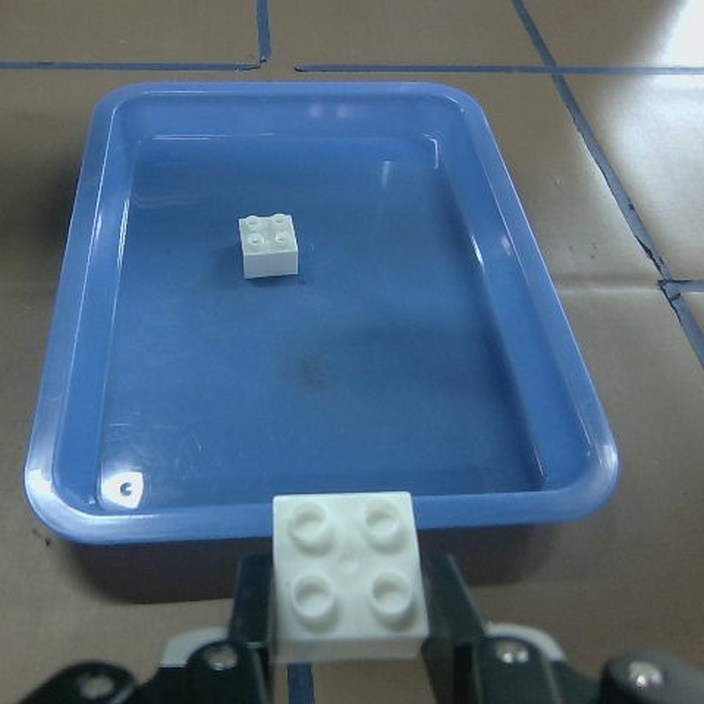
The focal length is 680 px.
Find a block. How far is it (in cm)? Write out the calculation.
Pixel: (349, 602)
Endpoints: (347, 495), (351, 659)
Apparent size = √((351 - 347)² + (659 - 495)²) = 164 px
Real size ≈ 3.4 cm
Distance = focal length · real size / apparent size = 680 · 3.4 / 164 = 14.1 cm
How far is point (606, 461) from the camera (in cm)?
29.9
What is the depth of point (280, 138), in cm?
49.2
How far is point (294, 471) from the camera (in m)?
0.33
